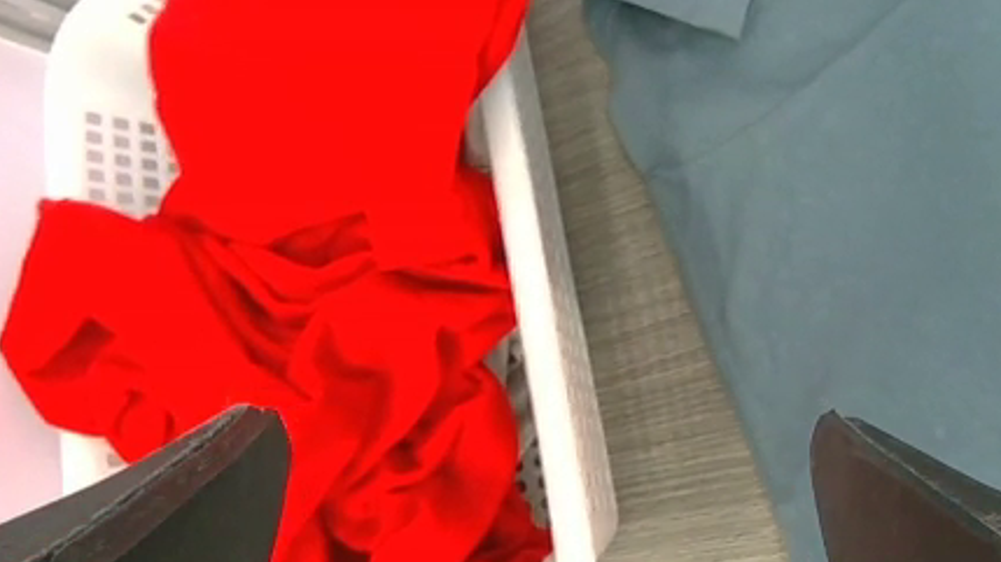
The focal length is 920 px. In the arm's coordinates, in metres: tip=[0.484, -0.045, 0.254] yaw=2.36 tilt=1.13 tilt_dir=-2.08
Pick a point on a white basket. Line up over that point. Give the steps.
White basket: pixel (108, 148)
Going straight down, the gripper lands at: (861, 458)
Error right in the picture ≈ -0.353 m
Error up in the picture ≈ 0.163 m
Picture right, in the arm's axes = (cos(yaw), sin(yaw)) = (cos(2.36), sin(2.36)) = (-0.710, 0.704)
Picture up, in the arm's axes = (-sin(yaw), cos(yaw)) = (-0.704, -0.710)
Move = error right × picture right + error up × picture up = -0.353 × (-0.710, 0.704) + 0.163 × (-0.704, -0.710) = (0.136, -0.364) m
Goal = tip + move = (0.484, -0.045) + (0.136, -0.364) = (0.620, -0.409) m
Distance to move = √(0.136² + (-0.364)²) = 0.389 m
Already lined up (within 0.02 m)? 0.389 ≥ 0.02, so no
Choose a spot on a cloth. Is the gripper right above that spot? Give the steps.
Cloth: pixel (957, 45)
Going straight down, the gripper lands at: (861, 458)
Error right in the picture ≈ 0.047 m
Error up in the picture ≈ 0.155 m
Picture right, in the arm's axes = (cos(yaw), sin(yaw)) = (cos(2.36), sin(2.36)) = (-0.710, 0.704)
Picture up, in the arm's axes = (-sin(yaw), cos(yaw)) = (-0.704, -0.710)
Move = error right × picture right + error up × picture up = 0.047 × (-0.710, 0.704) + 0.155 × (-0.704, -0.710) = (-0.142, -0.077) m
Goal = tip + move = (0.484, -0.045) + (-0.142, -0.077) = (0.342, -0.122) m
Distance to move = √((-0.142)² + (-0.077)²) = 0.162 m
Lined up (within 0.02 m)? 0.162 ≥ 0.02, so no
